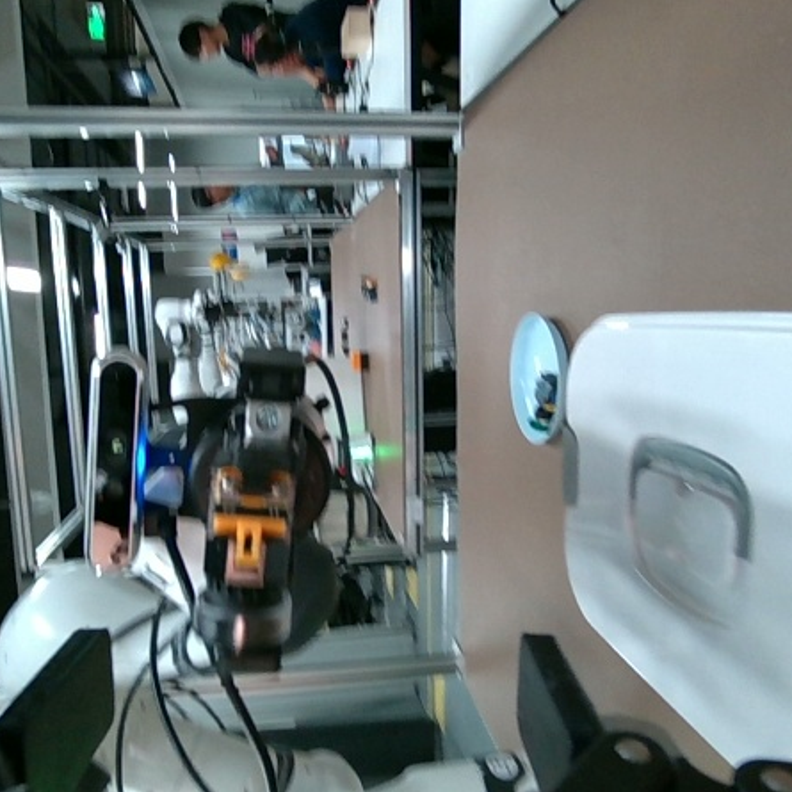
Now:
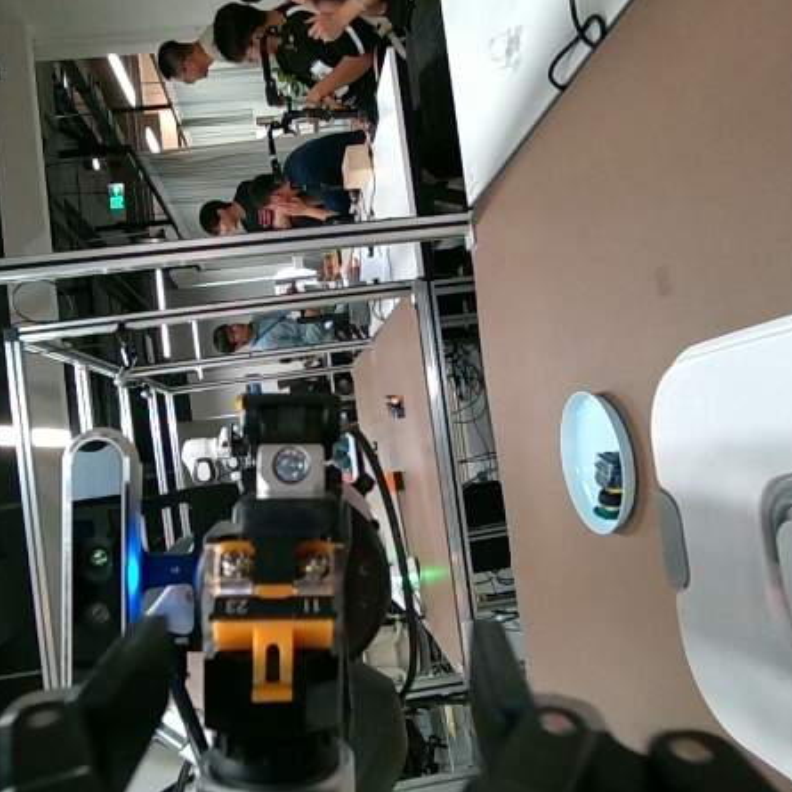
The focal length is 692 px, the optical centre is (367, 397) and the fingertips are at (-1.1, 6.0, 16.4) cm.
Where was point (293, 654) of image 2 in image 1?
[260, 540]
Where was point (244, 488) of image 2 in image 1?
[236, 428]
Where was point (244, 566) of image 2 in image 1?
[235, 486]
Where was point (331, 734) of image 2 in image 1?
[278, 583]
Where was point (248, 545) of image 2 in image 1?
[238, 472]
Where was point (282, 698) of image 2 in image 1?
[252, 563]
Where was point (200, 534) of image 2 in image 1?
[194, 437]
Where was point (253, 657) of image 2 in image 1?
[237, 540]
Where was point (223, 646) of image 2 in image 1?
[219, 533]
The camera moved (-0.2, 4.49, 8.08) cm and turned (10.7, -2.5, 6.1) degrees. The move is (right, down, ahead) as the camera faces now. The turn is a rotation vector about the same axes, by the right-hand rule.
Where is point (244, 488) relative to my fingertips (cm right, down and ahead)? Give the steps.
Match in image 1: (236, 428)
Lens distortion: small
With the camera's turn undone = (236, 428) rotated by (-10.7, 2.5, -6.1) degrees = (275, 572)
Shift in y = 572 − 488 = 84 px
Pixels from centre = 572 − 397 = 175 px
Depth = (focal length × move down − pixels from centre × move ahead) ÷ shift = (692 × 4.49 − 175 × 8.08) ÷ 84 = (3107.08 − 1414) ÷ 84 = 1693.08 ÷ 84 = 20.2 cm
Right of the camera = (x − centre x) × depth ÷ focal length = (244 − 367) × 20.2 ÷ 692 = -3.6 cm
Down from the camera = (y − centre y) × depth ÷ focal length = (488 − 397) × 20.2 ÷ 692 = 2.7 cm
From the fingertips = (right, down, depth) − fingertips = (-3.6, 2.7, 20.2) − (-1.1, 6.0, 16.4) = (-2.5, -3.3, 3.8) cm
Would closing now pinch that exact spot? no
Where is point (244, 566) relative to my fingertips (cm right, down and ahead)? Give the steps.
Match in image 1: (235, 486)
Lens distortion: small
With the camera's turn undone = (235, 486) rotated by (-10.7, 2.5, -6.1) degrees = (279, 634)
Shift in y = 634 − 566 = 68 px
Pixels from centre = 634 − 397 = 237 px
Depth = (focal length × move down − pixels from centre × move ahead) ÷ shift = (692 × 4.49 − 237 × 8.08) ÷ 68 = (3107.08 − 1914.96) ÷ 68 = 1192.12 ÷ 68 = 17.5 cm
Right of the camera = (x − centre x) × depth ÷ focal length = (244 − 367) × 17.5 ÷ 692 = -3.1 cm
Down from the camera = (y − centre y) × depth ÷ focal length = (566 − 397) × 17.5 ÷ 692 = 4.3 cm
From the fingertips = (right, down, depth) − fingertips = (-3.1, 4.3, 17.5) − (-1.1, 6.0, 16.4) = (-2.0, -1.7, 1.1) cm
Would closing now pinch that exact spot? maybe
